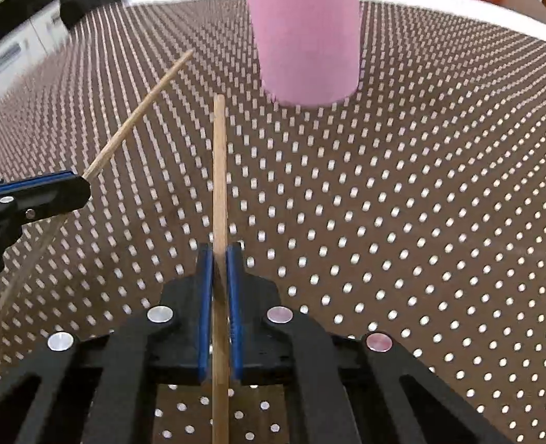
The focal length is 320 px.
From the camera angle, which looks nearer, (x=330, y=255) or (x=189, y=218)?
(x=330, y=255)

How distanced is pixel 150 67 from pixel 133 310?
0.820 ft

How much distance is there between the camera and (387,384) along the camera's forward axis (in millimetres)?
62

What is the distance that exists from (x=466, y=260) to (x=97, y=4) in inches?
28.79

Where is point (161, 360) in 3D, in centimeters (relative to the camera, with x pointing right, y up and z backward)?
(-2.5, -3.4, -6.9)

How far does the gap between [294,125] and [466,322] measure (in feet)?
0.544

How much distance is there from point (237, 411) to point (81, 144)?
23.6cm

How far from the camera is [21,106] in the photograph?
28.8cm

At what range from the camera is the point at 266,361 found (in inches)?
2.85

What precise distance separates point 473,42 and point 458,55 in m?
0.047

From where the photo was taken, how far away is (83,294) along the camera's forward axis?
0.528ft

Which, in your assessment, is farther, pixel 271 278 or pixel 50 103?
pixel 50 103

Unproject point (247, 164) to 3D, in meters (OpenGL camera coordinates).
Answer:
(-0.016, 0.036, -0.200)

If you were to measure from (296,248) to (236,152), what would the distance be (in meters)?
0.081

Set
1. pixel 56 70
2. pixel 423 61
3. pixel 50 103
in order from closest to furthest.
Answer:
pixel 423 61 → pixel 50 103 → pixel 56 70

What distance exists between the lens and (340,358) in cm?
7.7

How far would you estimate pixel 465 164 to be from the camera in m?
0.181

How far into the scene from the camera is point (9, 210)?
0.326 ft

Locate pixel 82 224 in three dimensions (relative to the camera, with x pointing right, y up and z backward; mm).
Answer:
(-126, -5, -187)

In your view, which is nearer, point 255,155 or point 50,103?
point 255,155

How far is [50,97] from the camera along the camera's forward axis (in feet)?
0.927

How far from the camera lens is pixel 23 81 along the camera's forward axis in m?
0.327

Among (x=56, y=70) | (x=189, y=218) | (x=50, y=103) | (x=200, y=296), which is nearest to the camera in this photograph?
(x=200, y=296)
